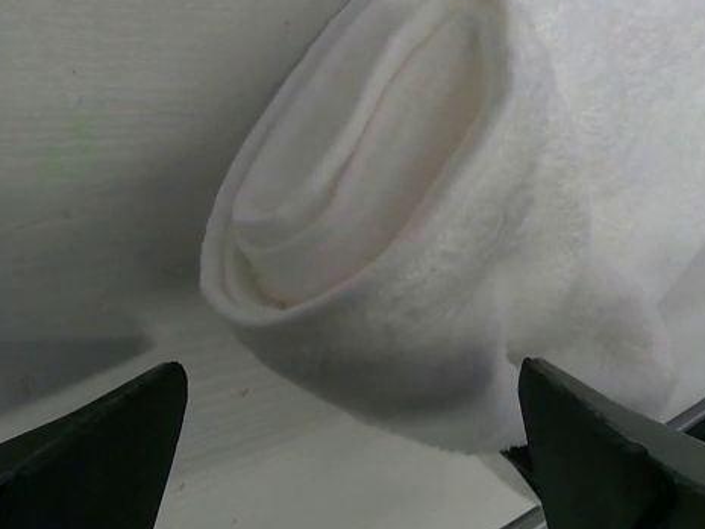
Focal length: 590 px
How long would a straight line from the loose roll at <376, 206> to the spot at pixel <105, 44> be?
Answer: Best guess: 6.6 cm.
Which is further off, the spot at pixel <141, 246> or the spot at pixel <152, 413>?
Answer: The spot at pixel <141, 246>, it's more distant.
Give me the range from the camera to the loose roll at <376, 206>.
Answer: It's 13.4 cm away.
Need depth of the spot at pixel <105, 44> from the camera.
Answer: That's 12.6 cm.
Tell which is farther away: the spot at pixel <617, 162> or the spot at pixel <59, 237>.
Answer: The spot at pixel <617, 162> is more distant.
distance from camera to the spot at pixel <554, 422>?
Answer: 11.8 cm from the camera.
Is the spot at pixel <692, 332> less than 97 cm away from where the picture was taken? Answer yes or no.
Answer: Yes
